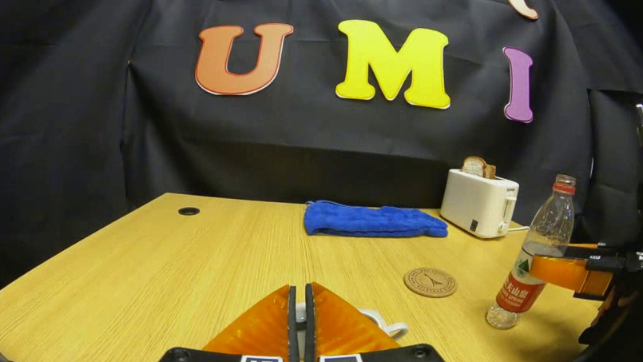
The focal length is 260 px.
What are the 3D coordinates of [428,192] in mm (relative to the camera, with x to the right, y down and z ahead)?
(328, 38, 732)

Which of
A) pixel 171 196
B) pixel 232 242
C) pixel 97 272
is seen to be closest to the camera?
pixel 97 272

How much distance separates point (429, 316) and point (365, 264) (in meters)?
0.163

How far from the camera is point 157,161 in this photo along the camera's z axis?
0.719 m

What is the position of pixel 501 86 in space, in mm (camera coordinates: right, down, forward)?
(604, -351, 636)

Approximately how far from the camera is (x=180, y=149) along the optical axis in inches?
27.69

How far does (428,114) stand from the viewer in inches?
26.85

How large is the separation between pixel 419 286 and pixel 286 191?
49.5 centimetres

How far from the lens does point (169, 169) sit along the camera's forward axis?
2.383 ft

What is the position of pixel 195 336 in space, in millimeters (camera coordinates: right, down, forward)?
(-124, 181, 189)

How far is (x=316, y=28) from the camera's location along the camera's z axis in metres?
0.675

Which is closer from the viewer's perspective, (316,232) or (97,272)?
(97,272)

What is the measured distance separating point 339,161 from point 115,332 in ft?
2.160

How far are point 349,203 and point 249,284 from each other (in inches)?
18.61

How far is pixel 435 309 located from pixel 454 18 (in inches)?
37.75

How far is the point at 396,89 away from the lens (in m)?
0.676

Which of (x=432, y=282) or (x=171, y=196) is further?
(x=171, y=196)

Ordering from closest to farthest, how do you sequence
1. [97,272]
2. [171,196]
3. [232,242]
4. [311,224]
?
[97,272] < [232,242] < [311,224] < [171,196]

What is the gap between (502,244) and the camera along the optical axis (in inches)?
19.09

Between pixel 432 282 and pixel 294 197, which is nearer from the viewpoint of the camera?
pixel 432 282

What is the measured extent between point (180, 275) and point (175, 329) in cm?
11.9

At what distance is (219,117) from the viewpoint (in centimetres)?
68.6

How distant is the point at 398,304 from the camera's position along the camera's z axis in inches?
11.42
